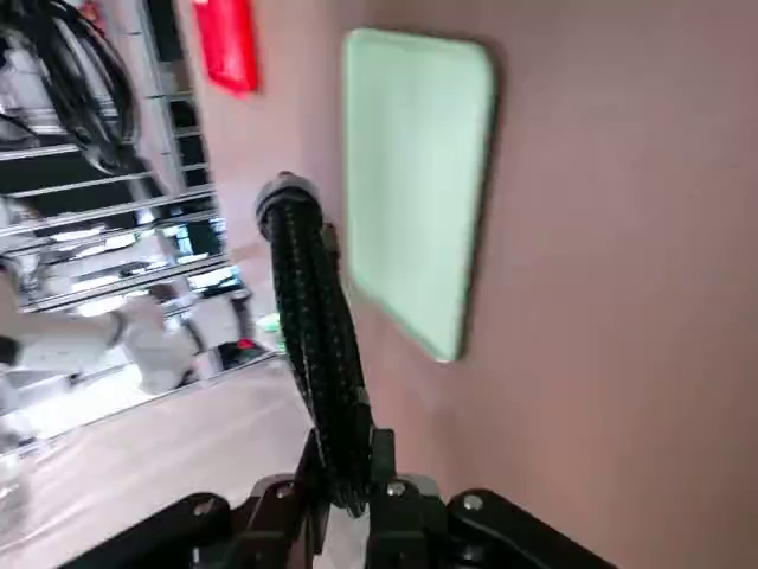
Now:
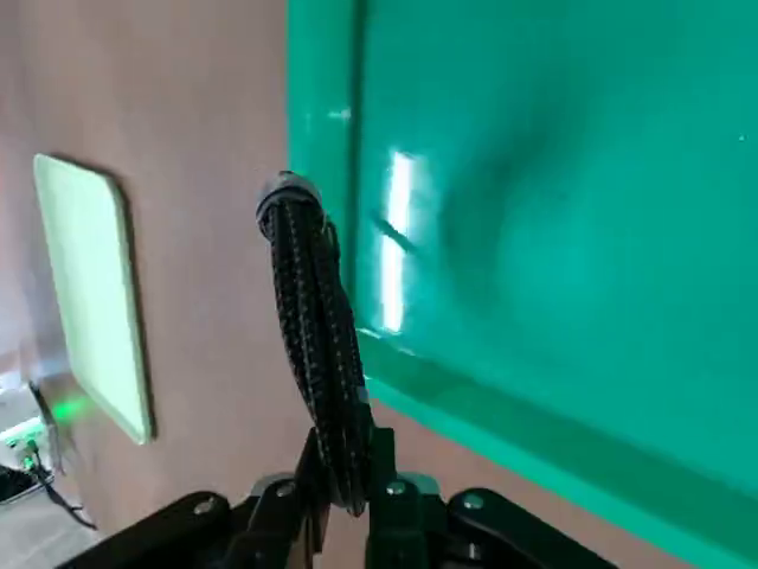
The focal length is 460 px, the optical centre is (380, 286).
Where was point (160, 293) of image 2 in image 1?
[540, 202]
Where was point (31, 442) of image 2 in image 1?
hidden
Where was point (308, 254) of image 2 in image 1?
moved
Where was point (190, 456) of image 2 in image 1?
[522, 393]
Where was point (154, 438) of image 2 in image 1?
[460, 358]
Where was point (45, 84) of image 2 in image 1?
out of view
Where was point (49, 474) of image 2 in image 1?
hidden
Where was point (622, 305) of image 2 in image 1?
out of view
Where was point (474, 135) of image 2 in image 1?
out of view
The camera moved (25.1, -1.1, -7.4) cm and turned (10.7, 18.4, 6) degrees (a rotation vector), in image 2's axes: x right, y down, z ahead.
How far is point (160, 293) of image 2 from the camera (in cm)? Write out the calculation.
Match in image 1: (540, 202)
Lens distortion: small
With the camera's turn undone = (540, 202) rotated by (-10.7, -18.4, -6) degrees = (380, 284)
Disparity in x = 380 - 160 = 220 px
Pixels from centre = 380 - 380 = 0 px
Depth = (focal length * move right - pixels from centre * move ahead) / disparity = (460 * 25.1 - 0 * (-7.4)) / 220 = (11546 - 0) / 220 = 11546 / 220 = 52.5 cm
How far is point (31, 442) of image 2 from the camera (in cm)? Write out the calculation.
Match in image 1: hidden, so can't triangulate
Depth by eye ≈ 103.5 cm
